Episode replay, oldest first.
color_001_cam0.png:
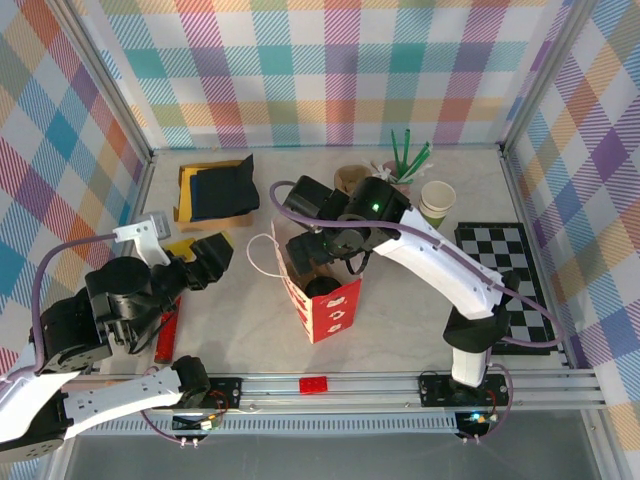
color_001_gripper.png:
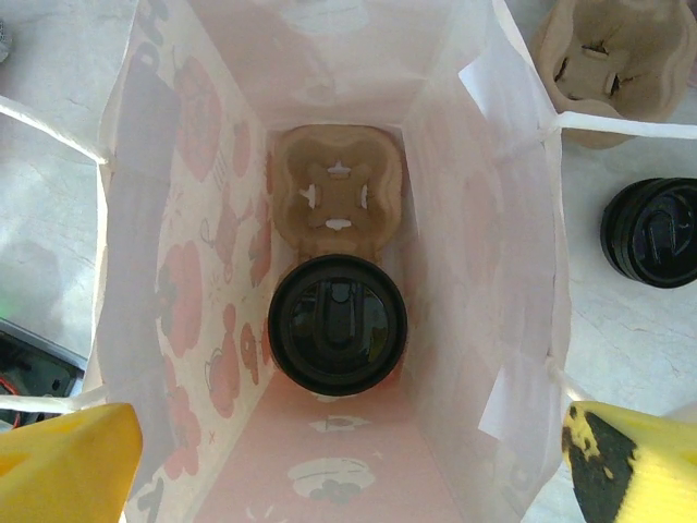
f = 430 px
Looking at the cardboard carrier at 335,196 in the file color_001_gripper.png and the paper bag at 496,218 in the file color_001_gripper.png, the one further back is the cardboard carrier.
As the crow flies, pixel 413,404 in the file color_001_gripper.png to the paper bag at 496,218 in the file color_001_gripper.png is 15.3cm.
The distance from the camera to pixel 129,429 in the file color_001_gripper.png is 9.0cm.
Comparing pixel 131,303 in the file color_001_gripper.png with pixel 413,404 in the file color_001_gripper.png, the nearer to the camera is pixel 131,303 in the file color_001_gripper.png.
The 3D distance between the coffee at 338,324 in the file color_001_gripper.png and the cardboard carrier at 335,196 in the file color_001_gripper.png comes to 15.5cm.
